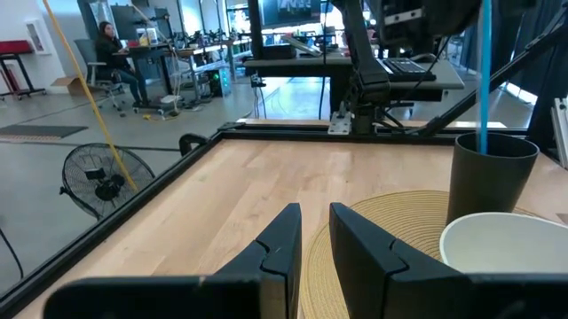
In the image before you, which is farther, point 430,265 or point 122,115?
point 122,115

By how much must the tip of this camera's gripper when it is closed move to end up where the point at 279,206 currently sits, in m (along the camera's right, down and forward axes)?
(-0.022, 0.053, 0.357)

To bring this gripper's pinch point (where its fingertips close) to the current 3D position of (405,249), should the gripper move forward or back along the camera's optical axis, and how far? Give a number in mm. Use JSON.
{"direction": "back", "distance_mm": 42}

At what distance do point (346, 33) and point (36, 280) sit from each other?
2.301 ft

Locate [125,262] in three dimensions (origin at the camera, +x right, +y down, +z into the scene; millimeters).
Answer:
(-210, 131, 373)

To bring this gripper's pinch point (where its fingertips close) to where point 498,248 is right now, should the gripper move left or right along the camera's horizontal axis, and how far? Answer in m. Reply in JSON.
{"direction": "right", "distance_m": 0.212}

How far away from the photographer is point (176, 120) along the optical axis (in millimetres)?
3909

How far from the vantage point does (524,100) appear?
10.951 ft

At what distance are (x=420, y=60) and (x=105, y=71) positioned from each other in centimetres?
452.9

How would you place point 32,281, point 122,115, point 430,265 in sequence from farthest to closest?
1. point 122,115
2. point 32,281
3. point 430,265

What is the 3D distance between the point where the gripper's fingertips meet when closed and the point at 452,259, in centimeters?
25.1

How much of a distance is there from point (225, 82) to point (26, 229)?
373.0 cm

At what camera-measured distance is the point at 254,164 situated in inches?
24.39

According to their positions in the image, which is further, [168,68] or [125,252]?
[168,68]

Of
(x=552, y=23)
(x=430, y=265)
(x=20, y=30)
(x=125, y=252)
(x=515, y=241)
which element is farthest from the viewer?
(x=20, y=30)

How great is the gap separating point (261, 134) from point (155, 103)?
413.9 cm

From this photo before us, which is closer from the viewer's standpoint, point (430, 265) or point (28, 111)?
point (430, 265)

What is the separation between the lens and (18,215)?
204.5cm

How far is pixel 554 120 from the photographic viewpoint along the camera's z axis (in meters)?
0.553

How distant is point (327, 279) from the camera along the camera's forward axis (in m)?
0.329

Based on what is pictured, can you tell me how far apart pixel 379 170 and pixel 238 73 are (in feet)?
16.839

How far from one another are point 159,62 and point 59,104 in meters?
2.155

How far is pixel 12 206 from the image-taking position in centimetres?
217.7

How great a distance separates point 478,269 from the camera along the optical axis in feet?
0.982

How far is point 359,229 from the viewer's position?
0.081 meters

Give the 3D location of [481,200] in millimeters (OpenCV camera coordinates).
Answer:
(216, 42, 316)

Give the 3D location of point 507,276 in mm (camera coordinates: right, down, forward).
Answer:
(27, 14, 35)
